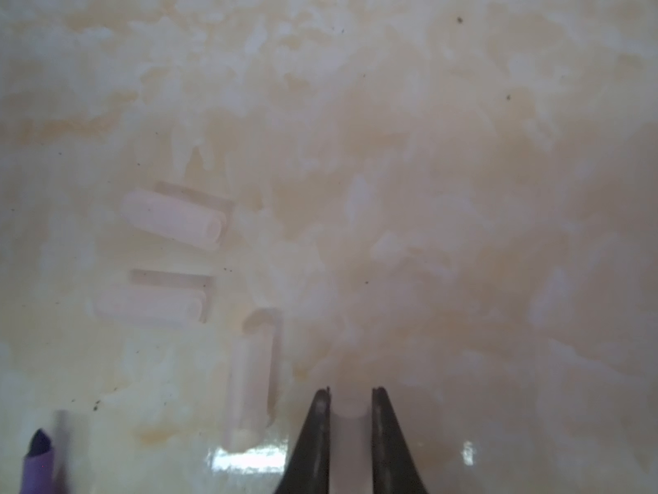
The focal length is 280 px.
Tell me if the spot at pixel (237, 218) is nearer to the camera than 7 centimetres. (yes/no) no
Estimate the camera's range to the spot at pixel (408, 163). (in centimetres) 11.4 centimetres
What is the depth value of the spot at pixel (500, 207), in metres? 0.107 metres
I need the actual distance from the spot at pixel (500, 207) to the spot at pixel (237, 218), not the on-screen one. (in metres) 0.109 metres
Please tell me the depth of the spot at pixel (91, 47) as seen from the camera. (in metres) 0.139 metres
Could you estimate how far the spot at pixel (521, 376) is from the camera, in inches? 3.9 inches
